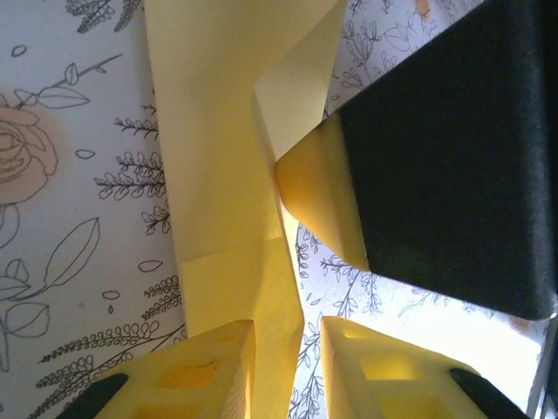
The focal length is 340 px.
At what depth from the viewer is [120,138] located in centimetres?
10.1

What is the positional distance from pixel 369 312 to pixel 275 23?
136 millimetres

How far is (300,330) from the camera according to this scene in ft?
0.436

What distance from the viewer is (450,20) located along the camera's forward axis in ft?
0.815

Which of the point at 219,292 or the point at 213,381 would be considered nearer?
the point at 213,381

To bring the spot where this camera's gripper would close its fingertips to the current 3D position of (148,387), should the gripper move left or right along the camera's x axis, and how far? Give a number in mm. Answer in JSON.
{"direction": "left", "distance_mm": 26}

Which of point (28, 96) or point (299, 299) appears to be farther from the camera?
point (299, 299)

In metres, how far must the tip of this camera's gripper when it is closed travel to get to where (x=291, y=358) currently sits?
0.042

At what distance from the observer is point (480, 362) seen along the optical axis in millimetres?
223

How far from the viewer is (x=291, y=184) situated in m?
0.094

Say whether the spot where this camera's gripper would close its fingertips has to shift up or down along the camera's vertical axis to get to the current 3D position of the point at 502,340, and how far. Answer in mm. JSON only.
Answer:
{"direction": "down", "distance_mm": 61}

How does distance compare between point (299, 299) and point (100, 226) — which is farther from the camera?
point (299, 299)

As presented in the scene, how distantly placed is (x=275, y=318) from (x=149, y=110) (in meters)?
0.084

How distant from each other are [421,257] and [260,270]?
0.070 metres

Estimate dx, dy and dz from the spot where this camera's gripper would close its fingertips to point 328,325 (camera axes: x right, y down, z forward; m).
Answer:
(0.010, -0.006, -0.009)

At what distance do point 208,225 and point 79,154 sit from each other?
43 mm

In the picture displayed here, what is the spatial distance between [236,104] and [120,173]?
0.049 m

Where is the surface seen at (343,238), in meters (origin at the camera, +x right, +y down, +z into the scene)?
(0.014, 0.006, 0.076)

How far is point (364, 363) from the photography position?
0.227 feet

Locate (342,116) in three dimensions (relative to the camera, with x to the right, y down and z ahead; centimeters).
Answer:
(1.2, -1.8, 6.6)

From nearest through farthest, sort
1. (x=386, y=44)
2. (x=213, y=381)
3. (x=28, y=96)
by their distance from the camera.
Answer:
(x=213, y=381)
(x=28, y=96)
(x=386, y=44)

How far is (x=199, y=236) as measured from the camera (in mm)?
113

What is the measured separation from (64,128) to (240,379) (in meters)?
0.080

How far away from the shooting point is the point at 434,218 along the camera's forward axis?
6.1 cm

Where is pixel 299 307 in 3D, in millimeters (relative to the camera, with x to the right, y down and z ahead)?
(7, 38, 134)

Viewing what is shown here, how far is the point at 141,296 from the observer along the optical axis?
0.101m

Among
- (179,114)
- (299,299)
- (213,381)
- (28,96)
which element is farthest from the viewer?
(299,299)
